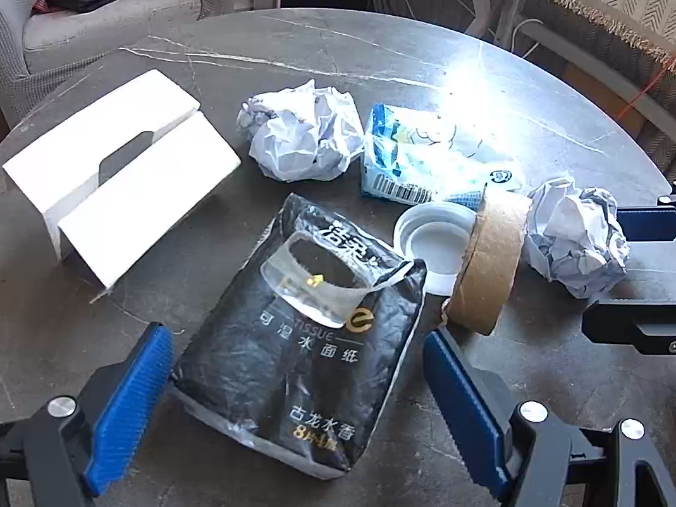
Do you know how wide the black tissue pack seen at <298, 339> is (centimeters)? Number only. 5.5
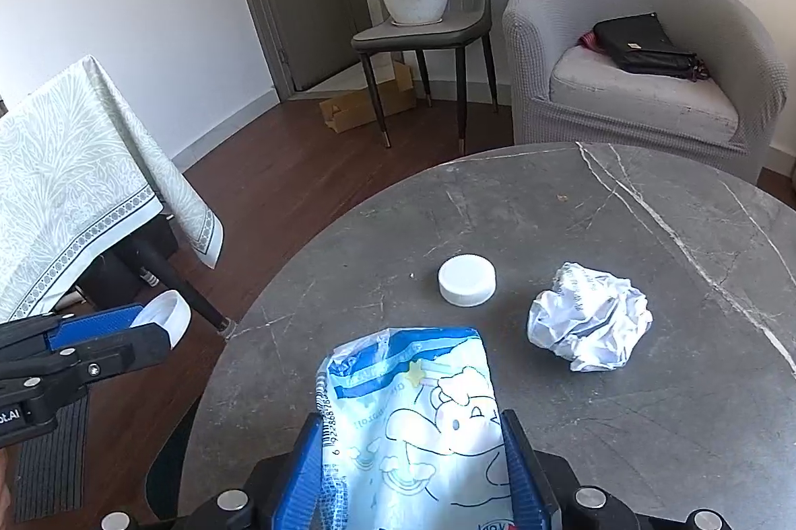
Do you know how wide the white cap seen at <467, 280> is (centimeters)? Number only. 3.1
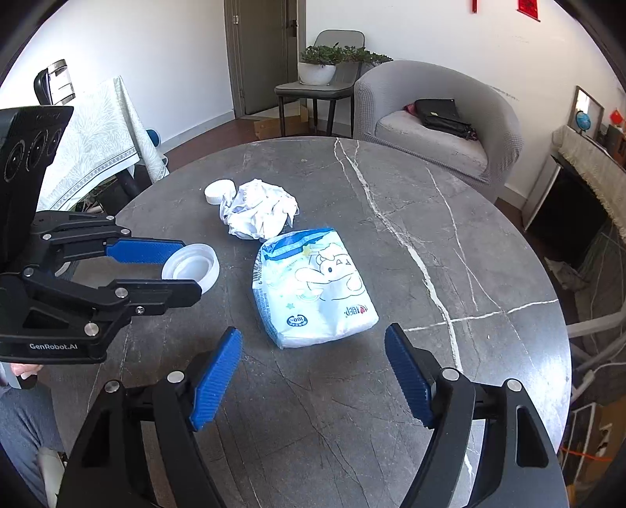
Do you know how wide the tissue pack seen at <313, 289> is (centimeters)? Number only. 6.2
